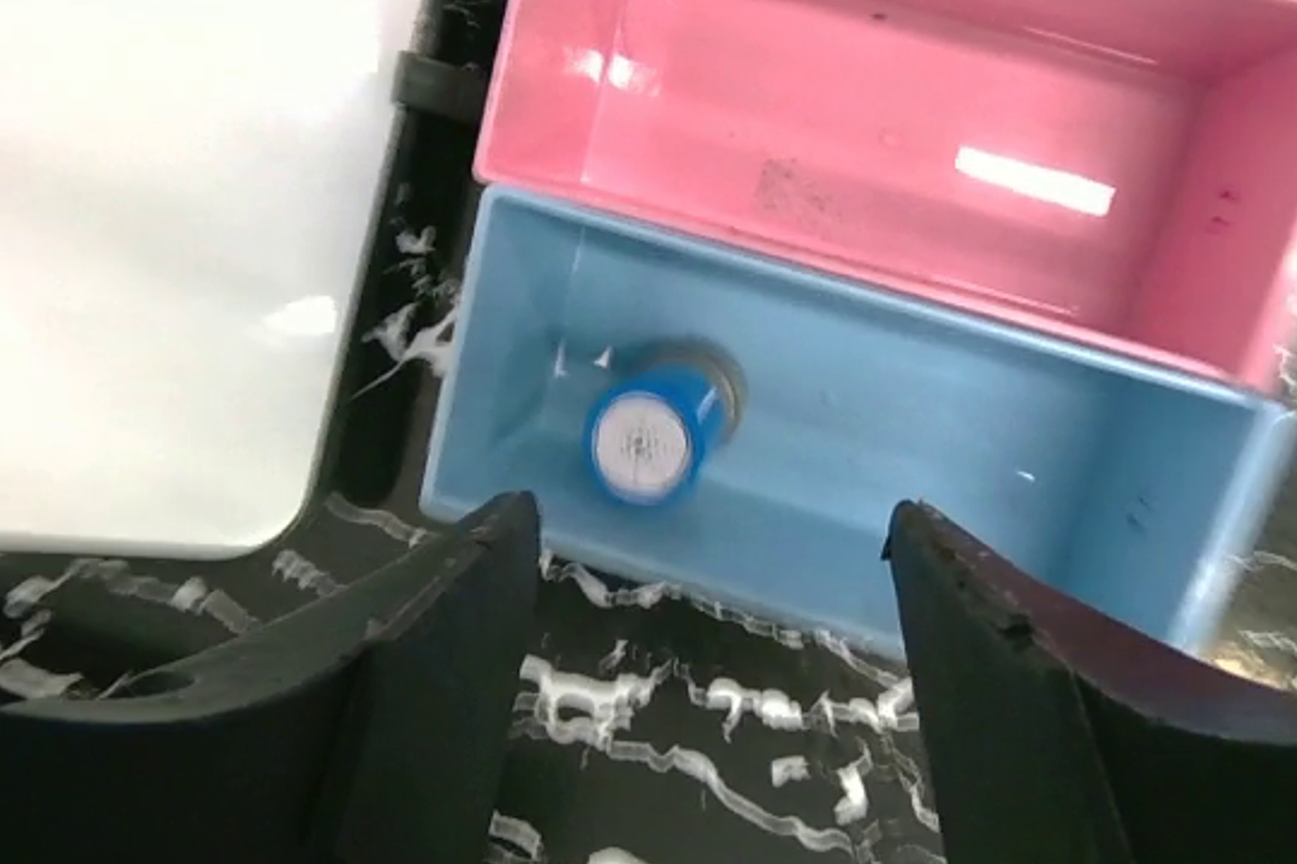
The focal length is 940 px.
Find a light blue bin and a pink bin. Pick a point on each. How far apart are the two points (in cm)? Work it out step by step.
Light blue bin: pixel (1122, 475), depth ≈ 23.9 cm
Pink bin: pixel (1096, 143), depth ≈ 24.7 cm
Gap across the image ≈ 8.7 cm
Depth gap = 24.7 − 23.9 = 0.8 cm
Straight-line distance = √(gap across the image² + depth gap²) = √(8.7² + 0.8²) = 8.7 cm
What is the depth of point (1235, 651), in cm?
26.5
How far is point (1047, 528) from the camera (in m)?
0.263
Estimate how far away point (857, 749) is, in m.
0.283
